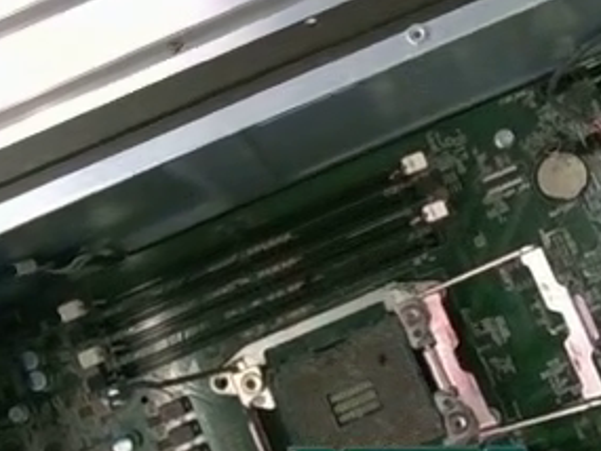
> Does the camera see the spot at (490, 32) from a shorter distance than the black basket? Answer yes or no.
I can't see the black basket here.
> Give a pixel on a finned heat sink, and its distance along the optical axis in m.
I can't see the finned heat sink here.
